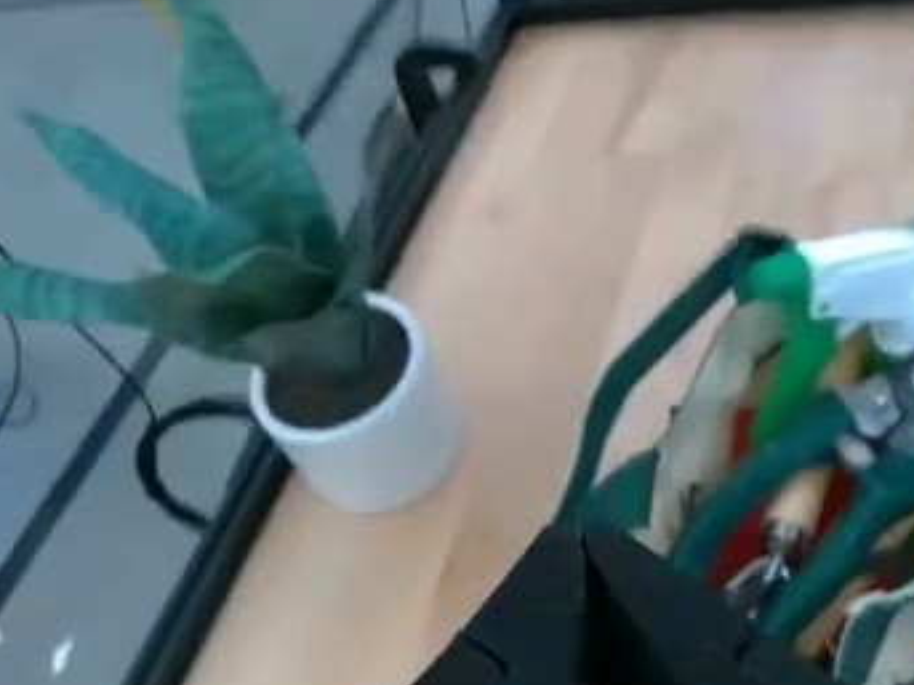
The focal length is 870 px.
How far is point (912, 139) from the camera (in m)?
0.511
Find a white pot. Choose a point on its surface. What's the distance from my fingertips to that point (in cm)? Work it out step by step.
Where the fingertips would meet: pixel (569, 555), depth ≈ 11.0 cm
White pot: pixel (371, 462), depth ≈ 42.1 cm
Forward = object depth - fingertip depth = 42.1 - 11.0 = 31.1 cm
Right of the fingertips ≈ -6.7 cm
Down from the fingertips ≈ 0.9 cm
Straight-line distance = √(forward² + right² + down²) = √(31.1² + (-6.7)² + 0.9²) = 31.8 cm
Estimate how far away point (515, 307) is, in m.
0.518
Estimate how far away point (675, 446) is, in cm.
27.6
